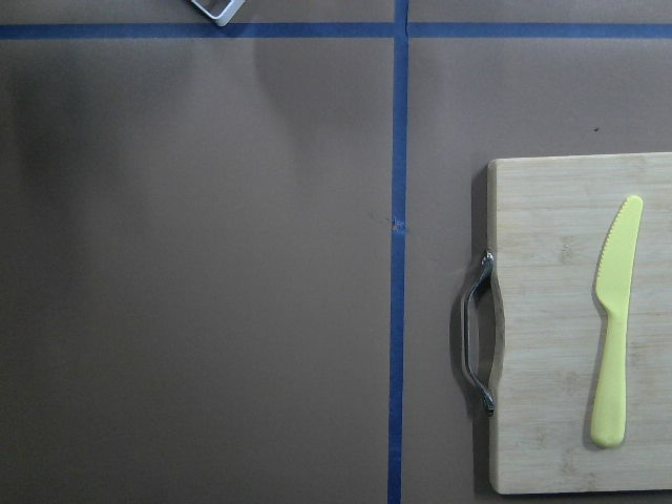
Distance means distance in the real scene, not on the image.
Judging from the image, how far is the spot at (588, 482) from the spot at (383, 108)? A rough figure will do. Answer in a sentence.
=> Going straight from the spot at (588, 482) to the spot at (383, 108) covers 12 in.
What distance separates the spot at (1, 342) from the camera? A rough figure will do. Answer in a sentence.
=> Relative to the camera, the spot at (1, 342) sits at a depth of 13 in.
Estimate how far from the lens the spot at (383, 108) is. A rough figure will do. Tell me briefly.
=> The spot at (383, 108) sits 13 in from the camera.
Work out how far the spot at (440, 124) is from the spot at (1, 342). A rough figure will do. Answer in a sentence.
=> From the spot at (440, 124) to the spot at (1, 342) it is 13 in.
